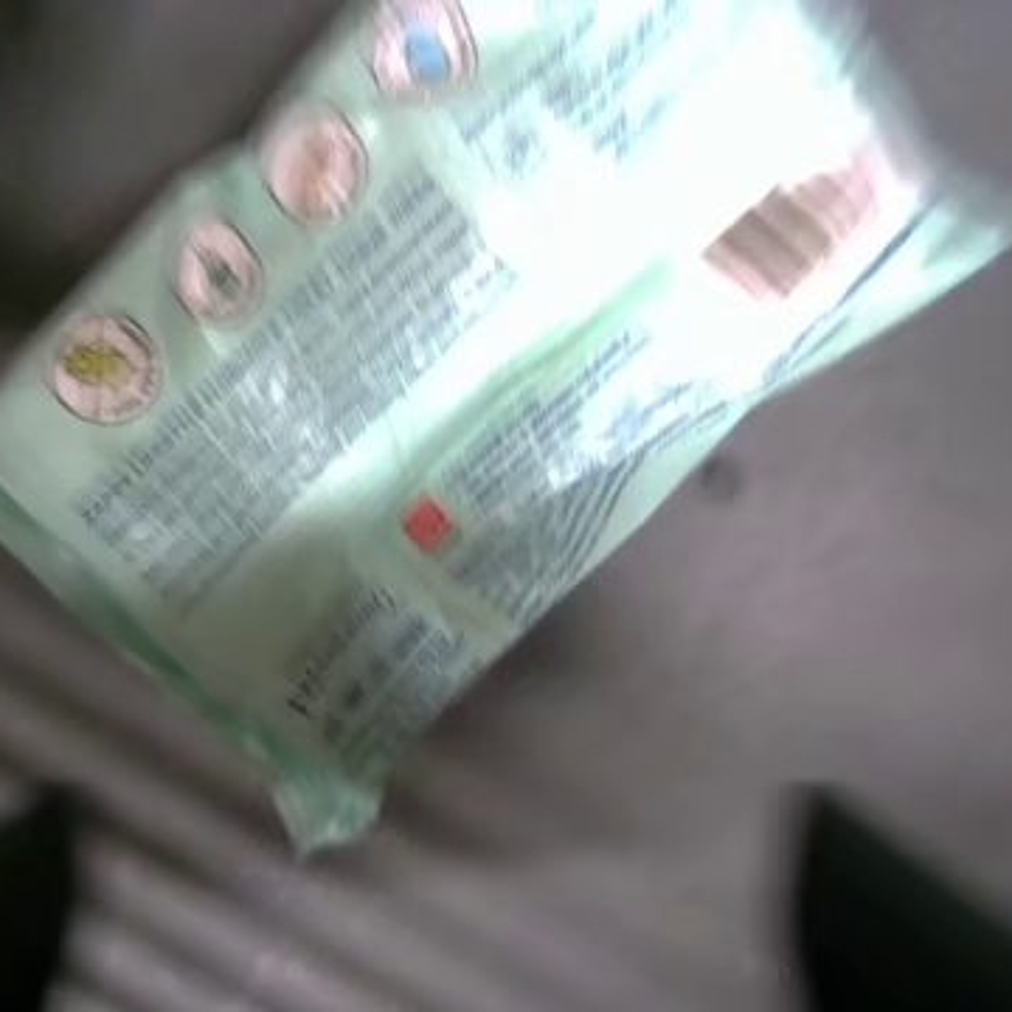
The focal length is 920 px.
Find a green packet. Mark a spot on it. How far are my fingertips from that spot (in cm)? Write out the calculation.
Where the fingertips would meet: pixel (413, 832), depth ≈ 9.5 cm
Green packet: pixel (572, 212), depth ≈ 12.4 cm
Forward = object depth - fingertip depth = 12.4 - 9.5 = 2.9 cm
Right of the fingertips ≈ 2.1 cm
Down from the fingertips ≈ -7.4 cm
Distance = √(forward² + right² + down²) = √(2.9² + 2.1² + (-7.4)²) = 8.2 cm
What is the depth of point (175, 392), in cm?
12.2
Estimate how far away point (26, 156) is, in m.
0.126
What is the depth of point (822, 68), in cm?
12.3
